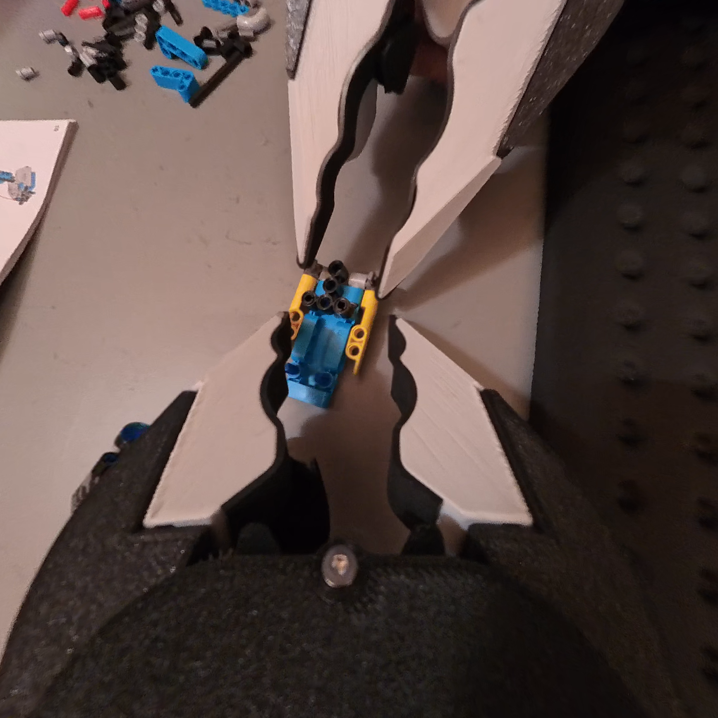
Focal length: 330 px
How far is pixel column 580, row 433 from where the picture was taken? Tell me briefly.

Maybe 12.8 centimetres.

I'm trying to figure out if pixel column 101, row 23 or pixel column 147, row 210 is closer to the camera. Which? Tell me briefly.

Pixel column 147, row 210 is closest.

Need depth of pixel column 465, row 463 from the camera. Tell me briefly.

Around 7.4 centimetres.

Pixel column 215, row 196 and pixel column 465, row 463: distance? Tell me briefly.

About 19.2 centimetres.

Camera-to-pixel column 113, row 202 range? Tell me briefly.

It's 19.0 centimetres away.

From the camera, how far is pixel column 362, row 106? Tell me briefly.

It's 13.4 centimetres away.

